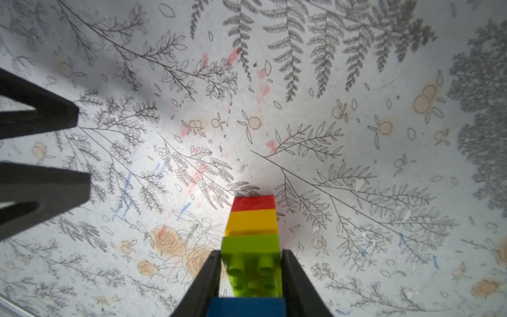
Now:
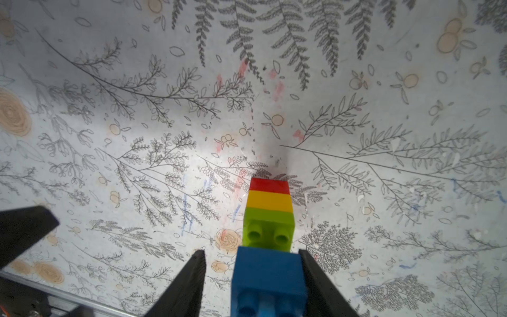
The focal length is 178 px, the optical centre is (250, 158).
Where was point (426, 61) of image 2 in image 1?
[402, 114]
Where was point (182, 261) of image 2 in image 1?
[104, 252]
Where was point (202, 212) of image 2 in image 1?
[145, 200]
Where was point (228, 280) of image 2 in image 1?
[153, 288]
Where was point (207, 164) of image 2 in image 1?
[165, 146]
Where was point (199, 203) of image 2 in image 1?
[144, 187]
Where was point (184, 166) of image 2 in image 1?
[139, 140]
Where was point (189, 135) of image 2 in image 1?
[154, 107]
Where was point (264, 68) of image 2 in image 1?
[254, 64]
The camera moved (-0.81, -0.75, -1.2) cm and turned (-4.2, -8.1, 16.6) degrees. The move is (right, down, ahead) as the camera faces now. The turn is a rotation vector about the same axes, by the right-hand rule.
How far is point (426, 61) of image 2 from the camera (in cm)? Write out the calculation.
Same point in image 1: (402, 114)
Lens distortion: small, but non-square pixels can throw off triangulation
Depth by eye ≈ 11.1 cm
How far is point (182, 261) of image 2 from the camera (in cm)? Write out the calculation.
Same point in image 1: (104, 252)
Lens distortion: small, but non-square pixels can throw off triangulation
Depth by eye ≈ 19.9 cm
